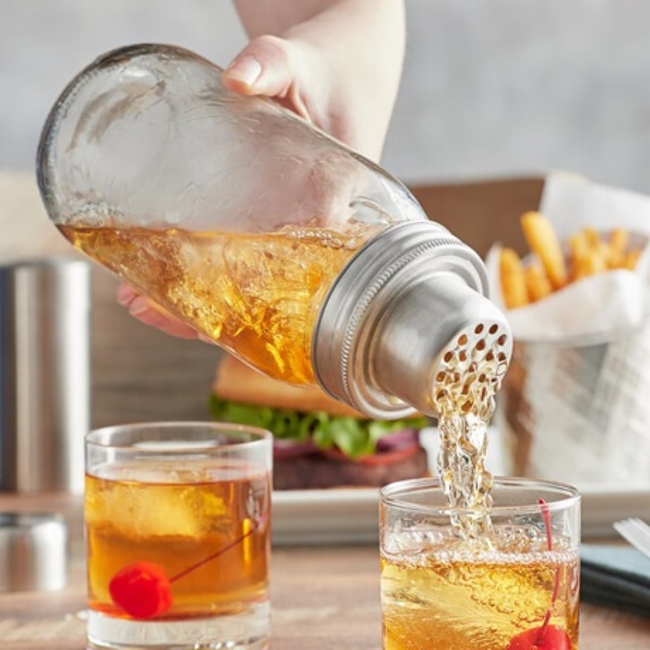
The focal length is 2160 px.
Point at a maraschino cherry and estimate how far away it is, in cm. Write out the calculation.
Location: (156, 584)
Edge pixels: (115, 602), (264, 520)
Span in the image = √((264 − 115)² + (602 − 520)²) = 170 px
Actual span ≈ 6.2 cm
Depth = focal length × actual span / span in the image = 2160 × 6.2 / 170 = 78.8 cm
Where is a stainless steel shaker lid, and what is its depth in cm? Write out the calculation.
Location: (403, 320)
Edge pixels: (337, 397), (468, 246)
Span in the image = √((468 − 337)² + (397 − 246)²) = 200 px
Actual span ≈ 6.5 cm
Depth = focal length × actual span / span in the image = 2160 × 6.5 / 200 = 70.2 cm
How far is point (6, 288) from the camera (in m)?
1.203
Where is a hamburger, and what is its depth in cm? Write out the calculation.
Location: (318, 431)
Edge pixels: (214, 389), (426, 474)
Span in the image = √((426 − 214)² + (474 − 389)²) = 228 px
Actual span ≈ 13.6 cm
Depth = focal length × actual span / span in the image = 2160 × 13.6 / 228 = 128.8 cm
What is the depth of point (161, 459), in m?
0.813
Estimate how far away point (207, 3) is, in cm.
182.6
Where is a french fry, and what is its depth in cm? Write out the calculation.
Location: (546, 246)
Edge pixels: (529, 212), (563, 286)
Span in the image = √((563 − 529)² + (286 − 212)²) = 81 px
Actual span ≈ 5.0 cm
Depth = focal length × actual span / span in the image = 2160 × 5.0 / 81 = 133.3 cm
